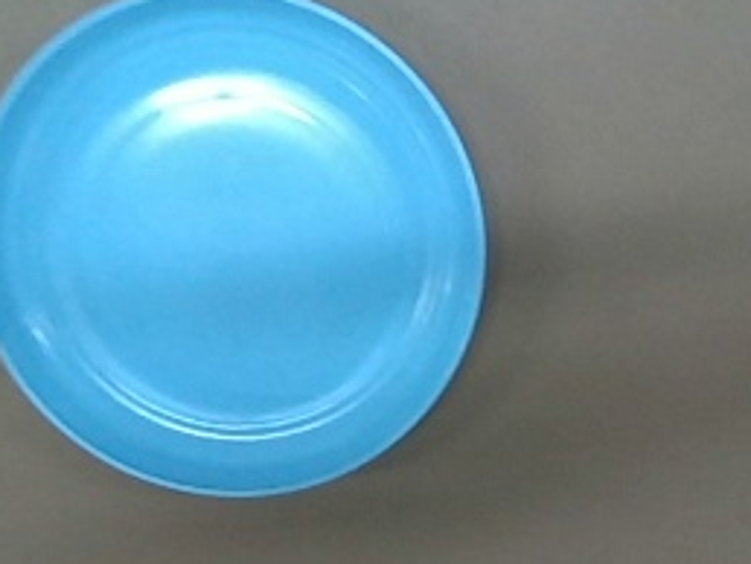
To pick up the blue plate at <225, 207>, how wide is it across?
199 mm

